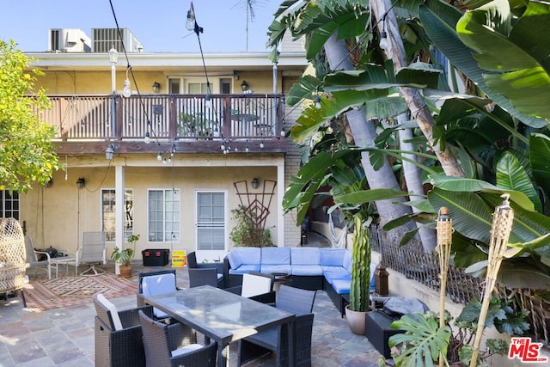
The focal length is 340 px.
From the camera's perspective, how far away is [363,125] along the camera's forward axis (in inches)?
254

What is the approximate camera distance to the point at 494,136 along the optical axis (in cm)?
326

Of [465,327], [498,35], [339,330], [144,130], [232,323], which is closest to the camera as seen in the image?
[498,35]

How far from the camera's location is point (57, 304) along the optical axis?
6719mm

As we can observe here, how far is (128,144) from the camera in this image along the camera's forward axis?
30.0 feet

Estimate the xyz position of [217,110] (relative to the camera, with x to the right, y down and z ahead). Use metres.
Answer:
(-1.54, -1.96, 9.05)

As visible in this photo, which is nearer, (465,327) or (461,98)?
(461,98)

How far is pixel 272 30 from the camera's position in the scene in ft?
21.5

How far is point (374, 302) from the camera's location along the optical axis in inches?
213

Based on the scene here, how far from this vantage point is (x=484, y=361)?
3.24 meters

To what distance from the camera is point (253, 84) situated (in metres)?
10.9

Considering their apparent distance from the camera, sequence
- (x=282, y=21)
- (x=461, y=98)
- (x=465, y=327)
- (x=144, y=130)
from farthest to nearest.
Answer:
(x=144, y=130)
(x=282, y=21)
(x=465, y=327)
(x=461, y=98)

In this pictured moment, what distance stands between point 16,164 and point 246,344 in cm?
533

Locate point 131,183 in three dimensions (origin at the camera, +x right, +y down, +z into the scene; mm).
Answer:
(-4700, 0, 11062)

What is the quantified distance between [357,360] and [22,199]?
11770 millimetres

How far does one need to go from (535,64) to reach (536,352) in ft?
6.54

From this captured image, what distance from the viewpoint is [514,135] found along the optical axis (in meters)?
2.99

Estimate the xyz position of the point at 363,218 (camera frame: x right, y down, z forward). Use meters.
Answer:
(1.81, 0.72, 6.84)

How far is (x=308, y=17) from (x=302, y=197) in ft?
9.71

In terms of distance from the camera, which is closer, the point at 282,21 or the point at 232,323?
the point at 232,323

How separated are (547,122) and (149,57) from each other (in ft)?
32.9

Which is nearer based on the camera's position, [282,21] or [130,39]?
[282,21]

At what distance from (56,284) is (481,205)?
30.4ft
